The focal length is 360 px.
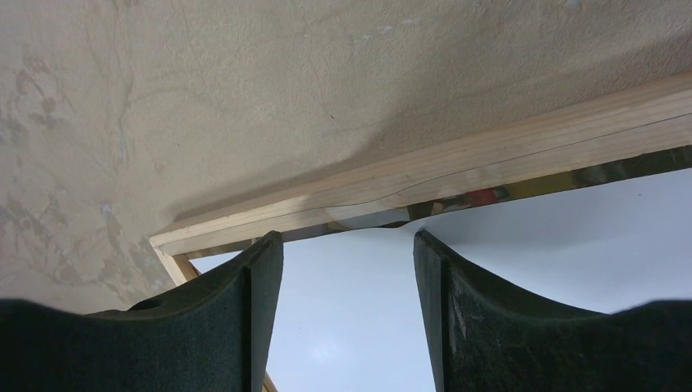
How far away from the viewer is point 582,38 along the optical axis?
0.107 metres

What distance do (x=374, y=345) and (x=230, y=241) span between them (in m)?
0.100

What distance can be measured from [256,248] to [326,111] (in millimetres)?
67

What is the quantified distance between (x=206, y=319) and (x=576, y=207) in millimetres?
122

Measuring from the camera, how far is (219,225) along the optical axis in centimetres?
18.4

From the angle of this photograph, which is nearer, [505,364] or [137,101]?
[505,364]

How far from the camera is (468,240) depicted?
0.146m

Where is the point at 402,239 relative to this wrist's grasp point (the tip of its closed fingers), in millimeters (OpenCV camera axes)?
(24, 2, 10)

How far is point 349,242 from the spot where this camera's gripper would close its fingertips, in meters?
0.023

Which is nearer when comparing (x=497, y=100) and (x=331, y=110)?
(x=497, y=100)

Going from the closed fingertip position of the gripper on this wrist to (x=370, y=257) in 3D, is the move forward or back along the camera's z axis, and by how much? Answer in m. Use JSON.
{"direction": "forward", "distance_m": 0.023}

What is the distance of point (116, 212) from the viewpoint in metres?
0.256

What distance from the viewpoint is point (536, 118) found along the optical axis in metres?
0.119

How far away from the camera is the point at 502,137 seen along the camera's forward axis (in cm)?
11.9

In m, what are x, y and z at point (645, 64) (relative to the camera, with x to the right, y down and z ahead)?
(0.086, -0.040, 0.103)

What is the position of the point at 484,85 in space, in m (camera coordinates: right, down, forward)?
(0.046, -0.041, 0.123)

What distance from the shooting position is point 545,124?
0.374ft

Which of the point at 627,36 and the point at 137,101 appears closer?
the point at 627,36

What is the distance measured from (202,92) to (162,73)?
2.6 cm

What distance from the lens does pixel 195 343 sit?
0.065 meters

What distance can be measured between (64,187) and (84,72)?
4.49 inches

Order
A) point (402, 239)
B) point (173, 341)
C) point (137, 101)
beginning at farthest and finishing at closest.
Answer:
point (137, 101) > point (402, 239) > point (173, 341)

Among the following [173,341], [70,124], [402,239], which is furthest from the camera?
[70,124]

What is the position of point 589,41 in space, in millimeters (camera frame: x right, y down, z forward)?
(72, -49, 106)

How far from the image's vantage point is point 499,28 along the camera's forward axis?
0.114 meters

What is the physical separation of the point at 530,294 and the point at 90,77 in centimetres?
24.8

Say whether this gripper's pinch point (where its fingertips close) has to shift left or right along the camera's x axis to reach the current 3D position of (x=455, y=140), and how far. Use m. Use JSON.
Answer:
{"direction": "right", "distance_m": 0.040}
